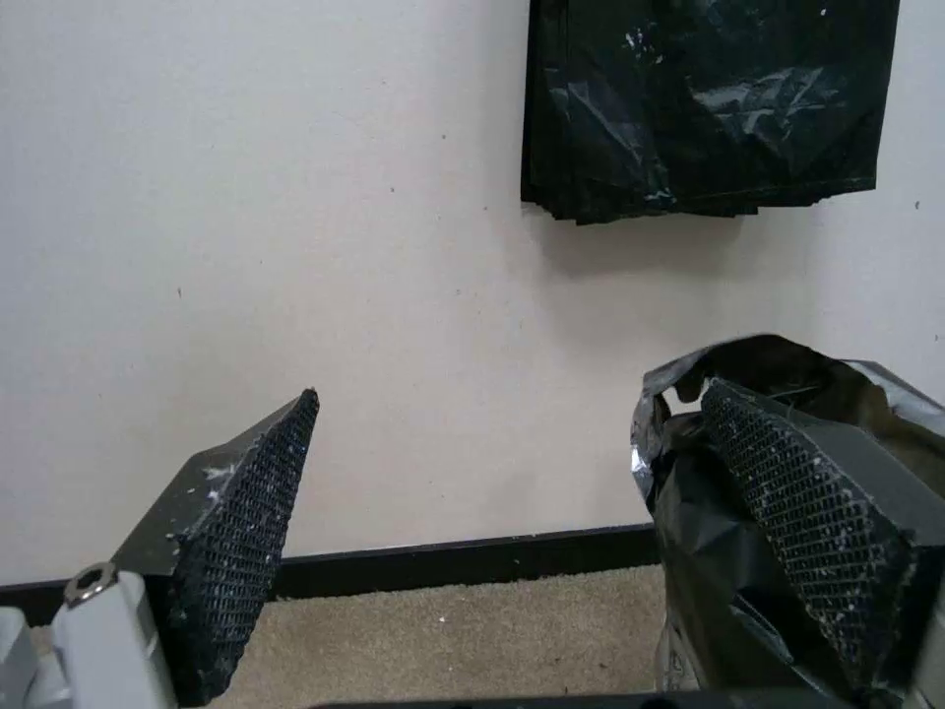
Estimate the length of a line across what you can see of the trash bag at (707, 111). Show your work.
Real span ≈ 35.6 cm
Opposite edges: (526, 111), (883, 111)
Span in the image = 883 - 526 = 357 px
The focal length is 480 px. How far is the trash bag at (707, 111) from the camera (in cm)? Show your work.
Depth = focal length * real span / span in the image = 480 * 35.6 / 357 = 47.9 cm
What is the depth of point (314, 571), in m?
0.68
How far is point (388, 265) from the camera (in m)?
0.57
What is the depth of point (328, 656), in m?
0.62
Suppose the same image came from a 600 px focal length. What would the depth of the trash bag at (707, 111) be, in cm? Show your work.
Depth = focal length * real span / span in the image = 600 * 35.6 / 357 = 59.8 cm
